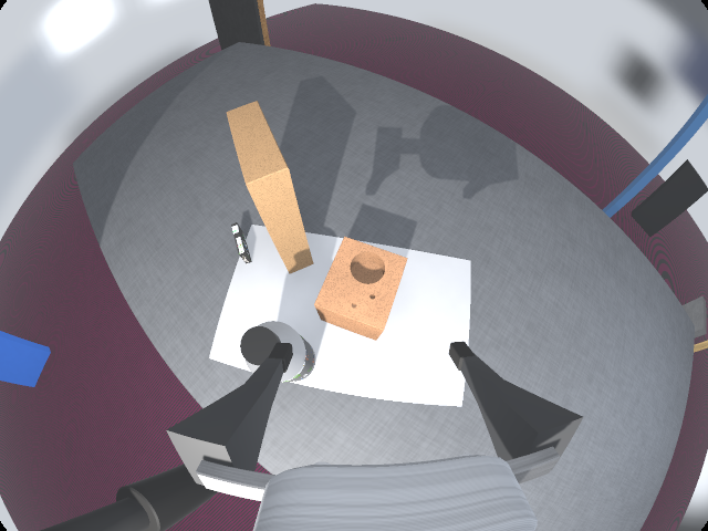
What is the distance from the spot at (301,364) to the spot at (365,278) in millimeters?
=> 119 mm
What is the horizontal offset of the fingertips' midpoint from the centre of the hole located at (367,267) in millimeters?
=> 97 mm
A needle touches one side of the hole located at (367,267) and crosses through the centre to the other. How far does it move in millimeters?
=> 36 mm
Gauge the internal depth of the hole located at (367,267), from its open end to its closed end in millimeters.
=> 21 mm
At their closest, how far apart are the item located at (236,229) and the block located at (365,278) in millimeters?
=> 122 mm
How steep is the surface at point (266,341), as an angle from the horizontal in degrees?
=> 0°
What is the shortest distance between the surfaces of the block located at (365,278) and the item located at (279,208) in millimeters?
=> 38 mm
